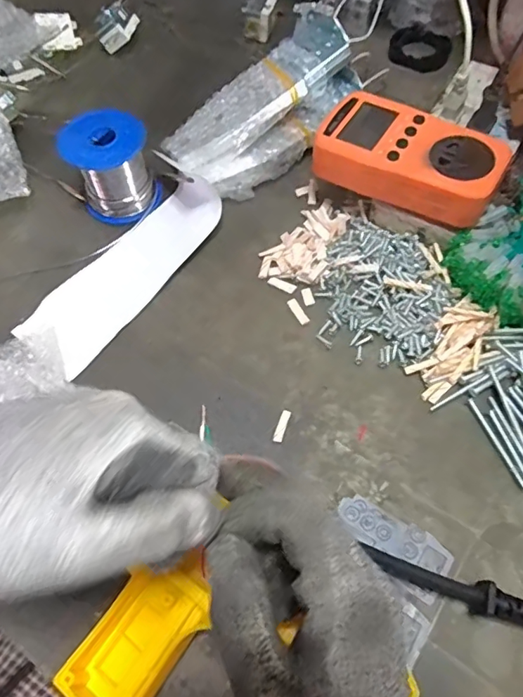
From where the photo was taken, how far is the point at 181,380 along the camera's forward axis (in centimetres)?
34.0

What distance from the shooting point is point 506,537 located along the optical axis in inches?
11.32

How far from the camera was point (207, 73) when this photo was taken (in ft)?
1.668

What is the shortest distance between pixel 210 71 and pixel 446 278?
0.340 m

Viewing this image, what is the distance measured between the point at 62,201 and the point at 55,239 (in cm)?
3.7

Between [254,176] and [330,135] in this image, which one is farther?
[254,176]

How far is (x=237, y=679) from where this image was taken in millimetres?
178

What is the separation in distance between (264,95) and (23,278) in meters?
0.238

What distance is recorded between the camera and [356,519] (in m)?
0.294

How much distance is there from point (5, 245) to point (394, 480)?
34.2 centimetres

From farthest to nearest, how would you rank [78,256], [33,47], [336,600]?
[33,47] > [78,256] > [336,600]

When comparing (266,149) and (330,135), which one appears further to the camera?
(266,149)

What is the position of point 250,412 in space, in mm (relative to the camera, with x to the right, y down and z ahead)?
(-7, 42, 328)

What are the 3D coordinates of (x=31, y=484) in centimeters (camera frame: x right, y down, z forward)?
(-7.4, 4.4, 15.9)

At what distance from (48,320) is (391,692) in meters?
0.304

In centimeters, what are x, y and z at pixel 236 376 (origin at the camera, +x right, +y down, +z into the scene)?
(-1.7, 2.0, 34.0)

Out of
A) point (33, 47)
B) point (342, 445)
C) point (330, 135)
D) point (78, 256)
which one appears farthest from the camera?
point (33, 47)

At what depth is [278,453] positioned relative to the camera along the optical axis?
1.033 ft

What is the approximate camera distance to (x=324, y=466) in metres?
0.311

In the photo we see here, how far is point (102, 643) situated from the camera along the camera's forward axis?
26.8 cm

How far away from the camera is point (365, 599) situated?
7.01 inches

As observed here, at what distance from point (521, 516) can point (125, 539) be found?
0.779 feet

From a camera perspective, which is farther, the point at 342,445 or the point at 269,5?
the point at 269,5
